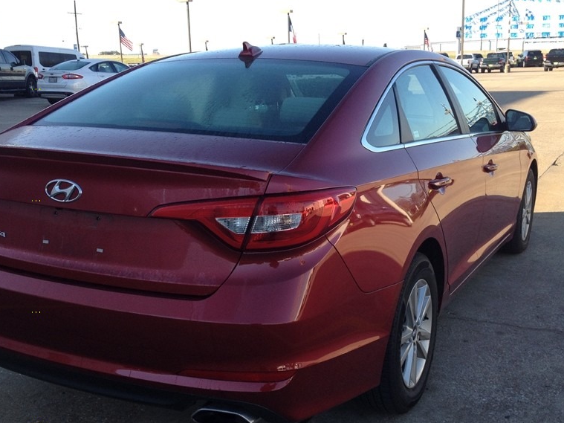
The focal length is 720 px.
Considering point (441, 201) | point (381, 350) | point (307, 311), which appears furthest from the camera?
point (441, 201)

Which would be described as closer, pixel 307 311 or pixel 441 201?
pixel 307 311

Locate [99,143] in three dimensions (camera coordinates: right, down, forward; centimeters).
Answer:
(-68, -25, 267)

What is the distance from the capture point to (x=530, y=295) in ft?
15.7

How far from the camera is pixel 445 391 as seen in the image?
11.3ft

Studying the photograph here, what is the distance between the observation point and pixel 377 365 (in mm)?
2822

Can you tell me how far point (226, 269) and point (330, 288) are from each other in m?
0.38

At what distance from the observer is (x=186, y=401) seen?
240 cm

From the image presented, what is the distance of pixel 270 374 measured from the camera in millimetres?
2373

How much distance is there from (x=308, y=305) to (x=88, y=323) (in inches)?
29.9

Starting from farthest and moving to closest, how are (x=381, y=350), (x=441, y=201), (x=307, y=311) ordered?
1. (x=441, y=201)
2. (x=381, y=350)
3. (x=307, y=311)

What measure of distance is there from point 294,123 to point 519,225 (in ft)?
10.6

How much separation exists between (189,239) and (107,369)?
1.84 ft

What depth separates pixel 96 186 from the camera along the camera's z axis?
2452mm

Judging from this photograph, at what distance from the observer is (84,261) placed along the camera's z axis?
8.13 feet

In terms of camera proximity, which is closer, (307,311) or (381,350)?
(307,311)

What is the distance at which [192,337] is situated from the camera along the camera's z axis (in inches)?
92.1

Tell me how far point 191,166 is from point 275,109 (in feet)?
2.28

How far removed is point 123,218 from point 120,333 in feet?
1.27

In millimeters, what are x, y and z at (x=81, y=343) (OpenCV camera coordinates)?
(-704, 464, 2496)

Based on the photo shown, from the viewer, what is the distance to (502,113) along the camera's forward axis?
5019 millimetres

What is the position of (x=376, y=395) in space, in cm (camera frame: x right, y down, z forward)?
(40, 77, 301)

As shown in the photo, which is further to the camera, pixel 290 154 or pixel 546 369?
pixel 546 369
